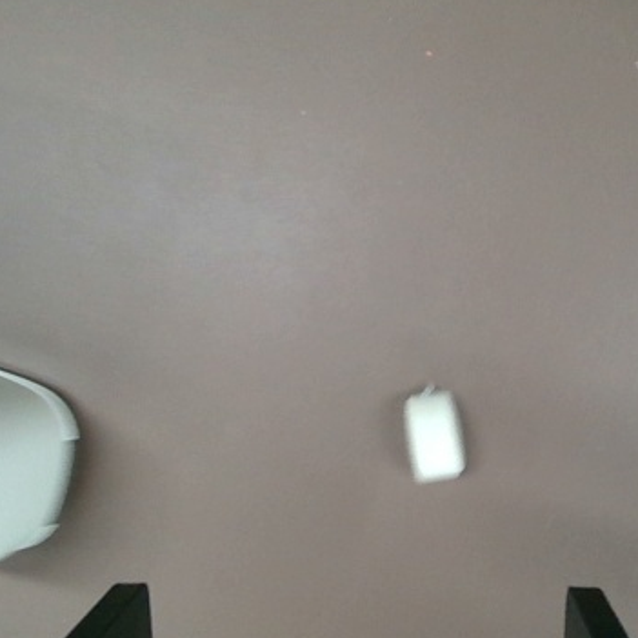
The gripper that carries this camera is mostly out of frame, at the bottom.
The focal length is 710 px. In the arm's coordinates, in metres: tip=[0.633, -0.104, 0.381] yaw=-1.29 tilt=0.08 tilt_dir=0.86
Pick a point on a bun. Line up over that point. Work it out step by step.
Bun: at (433, 437)
Where the gripper would land: (410, 437)
Offset right in the picture ≈ 0.017 m
Offset up in the picture ≈ 0.000 m
Picture right, in the arm's axes = (cos(yaw), sin(yaw)) = (cos(-1.29), sin(-1.29)) = (0.277, -0.961)
Picture up, in the arm's axes = (-sin(yaw), cos(yaw)) = (0.961, 0.277)
Move = offset right × picture right + offset up × picture up = 0.017 × (0.277, -0.961) + 0.000 × (0.961, 0.277) = (0.005, -0.016) m
Goal = tip + move = (0.633, -0.104) + (0.005, -0.016) = (0.638, -0.120) m
Distance to move = √(0.005² + (-0.016)²) = 0.017 m
Lined up to begin with (within 0.02 m)? 0.017 < 0.02, so yes
